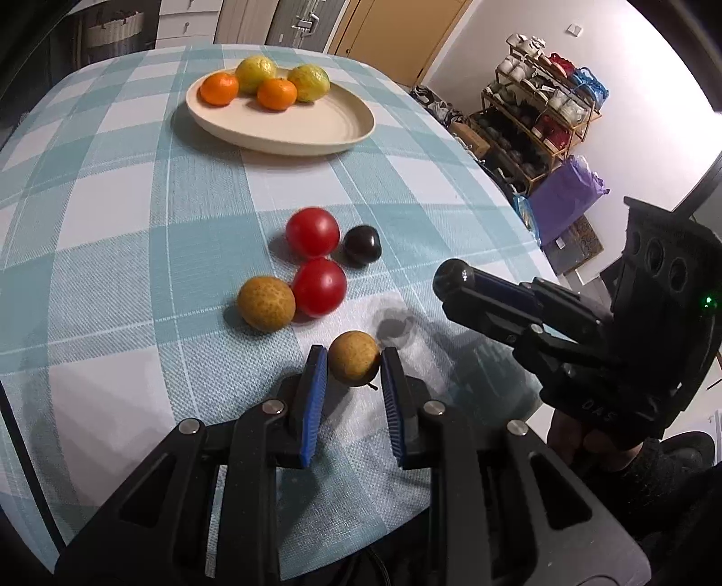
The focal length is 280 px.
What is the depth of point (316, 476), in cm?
12.6
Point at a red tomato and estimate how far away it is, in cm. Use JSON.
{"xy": [319, 281], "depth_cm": 15.7}
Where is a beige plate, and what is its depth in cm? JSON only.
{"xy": [329, 125], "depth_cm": 30.0}
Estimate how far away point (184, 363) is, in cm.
13.0
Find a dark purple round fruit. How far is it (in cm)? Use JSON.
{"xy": [362, 243], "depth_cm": 19.7}
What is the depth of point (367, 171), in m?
0.28
